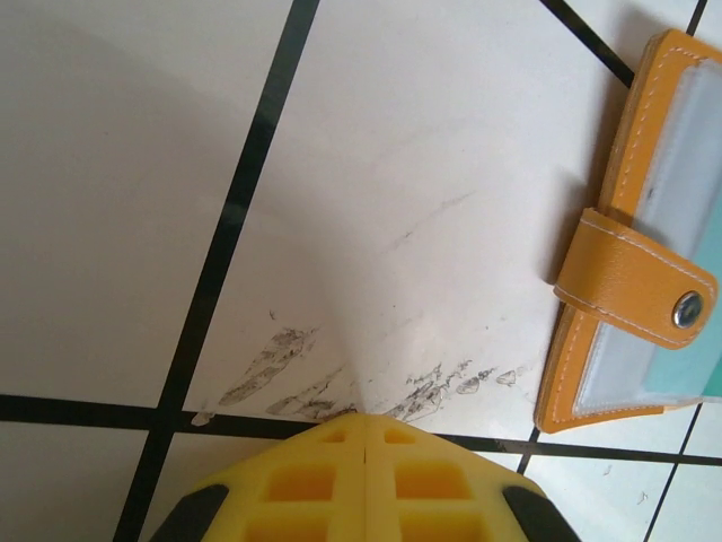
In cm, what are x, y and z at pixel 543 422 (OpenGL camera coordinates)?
(5.0, -4.0, -12.0)

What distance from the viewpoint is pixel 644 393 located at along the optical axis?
137mm

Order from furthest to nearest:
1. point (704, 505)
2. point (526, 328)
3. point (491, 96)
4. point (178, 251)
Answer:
point (704, 505), point (526, 328), point (491, 96), point (178, 251)

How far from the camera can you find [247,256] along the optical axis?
7.4cm

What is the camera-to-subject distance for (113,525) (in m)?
0.073

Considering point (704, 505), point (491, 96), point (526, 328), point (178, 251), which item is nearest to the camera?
point (178, 251)

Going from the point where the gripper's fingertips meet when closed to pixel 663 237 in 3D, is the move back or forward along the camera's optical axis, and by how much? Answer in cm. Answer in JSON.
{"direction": "forward", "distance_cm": 2.5}

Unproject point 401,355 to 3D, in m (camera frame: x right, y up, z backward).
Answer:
(0.009, -0.017, -0.095)

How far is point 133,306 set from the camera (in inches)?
2.64

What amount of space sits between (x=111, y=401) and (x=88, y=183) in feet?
0.109

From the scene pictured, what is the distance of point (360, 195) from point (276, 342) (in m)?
0.030

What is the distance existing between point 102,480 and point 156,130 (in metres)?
0.055

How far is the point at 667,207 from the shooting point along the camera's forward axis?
0.381 feet

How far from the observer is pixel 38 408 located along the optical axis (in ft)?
0.209

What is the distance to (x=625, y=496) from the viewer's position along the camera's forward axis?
0.533ft

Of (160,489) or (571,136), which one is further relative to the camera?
(571,136)

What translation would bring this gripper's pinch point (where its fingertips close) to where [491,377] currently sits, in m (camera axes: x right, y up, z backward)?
(0.032, 0.008, -0.017)

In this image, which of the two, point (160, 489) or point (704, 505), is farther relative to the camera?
point (704, 505)

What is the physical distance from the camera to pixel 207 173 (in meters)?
0.068

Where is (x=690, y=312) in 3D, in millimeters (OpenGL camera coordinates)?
(84, -10, -112)

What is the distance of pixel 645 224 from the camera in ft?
0.372

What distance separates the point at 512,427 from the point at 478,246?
54mm

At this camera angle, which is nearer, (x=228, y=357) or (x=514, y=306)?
(x=228, y=357)

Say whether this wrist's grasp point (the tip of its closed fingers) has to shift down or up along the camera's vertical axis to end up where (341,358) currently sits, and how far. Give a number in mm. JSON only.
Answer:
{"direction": "up", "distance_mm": 18}

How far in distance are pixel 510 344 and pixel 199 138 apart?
86 millimetres

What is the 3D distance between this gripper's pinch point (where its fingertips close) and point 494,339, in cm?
3.9
